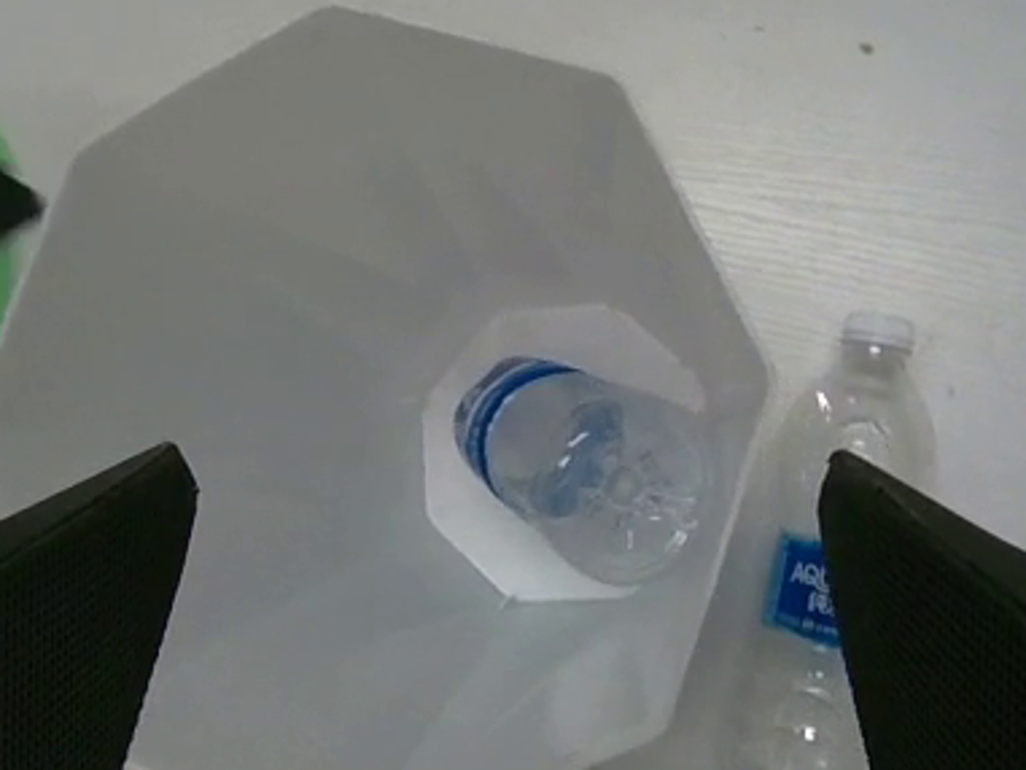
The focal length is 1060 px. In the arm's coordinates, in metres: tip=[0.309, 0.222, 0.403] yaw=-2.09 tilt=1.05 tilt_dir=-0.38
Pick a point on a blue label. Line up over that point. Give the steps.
Blue label: pixel (801, 604)
Spot straight below the gripper: (725, 499)
Gap right in the picture: about 0.036 m
Gap up in the picture: about -0.045 m
Picture right, in the arm's axes = (cos(yaw), sin(yaw)) = (cos(-2.09), sin(-2.09)) = (-0.496, -0.868)
Picture up, in the arm's axes = (-sin(yaw), cos(yaw)) = (0.868, -0.496)
Move = gap right * picture right + gap up * picture up = 0.036 * (-0.496, -0.868) + (-0.045) * (0.868, -0.496) = (-0.057, -0.009) m
Goal = tip + move = (0.309, 0.222) + (-0.057, -0.009) = (0.252, 0.213) m
Distance to move = sqrt((-0.057)^2 + (-0.009)^2) = 0.058 m
Already lined up (within 0.02 m)? 0.058 >= 0.02, so no
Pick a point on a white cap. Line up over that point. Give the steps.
White cap: pixel (865, 329)
Spot straight below the gripper: (725, 499)
Gap right in the picture: about 0.069 m
Gap up in the picture: about 0.082 m
Picture right, in the arm's axes = (cos(yaw), sin(yaw)) = (cos(-2.09), sin(-2.09)) = (-0.496, -0.868)
Picture up, in the arm's axes = (-sin(yaw), cos(yaw)) = (0.868, -0.496)
Move = gap right * picture right + gap up * picture up = 0.069 * (-0.496, -0.868) + 0.082 * (0.868, -0.496) = (0.037, -0.101) m
Goal = tip + move = (0.309, 0.222) + (0.037, -0.101) = (0.346, 0.121) m
Distance to move = sqrt(0.037^2 + (-0.101)^2) = 0.108 m
Already lined up (within 0.02 m)? 0.108 >= 0.02, so no
